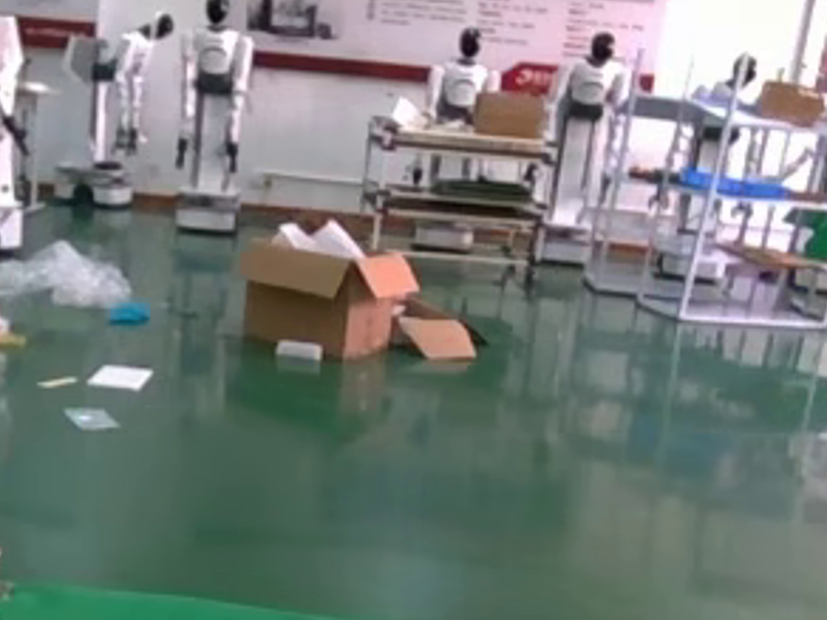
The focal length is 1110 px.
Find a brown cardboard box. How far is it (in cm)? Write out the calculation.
Position in the image: (315, 298)
Edge pixels: (247, 294), (393, 310)
Apparent size = √((393 - 247)² + (310 - 294)²) = 147 px
Real size ≈ 57.7 cm
Distance from the camera = focal length · real size / apparent size = 1110 · 57.7 / 147 = 435.7 cm
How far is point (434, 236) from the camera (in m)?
6.502
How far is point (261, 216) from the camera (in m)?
6.831
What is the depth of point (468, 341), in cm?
474.1
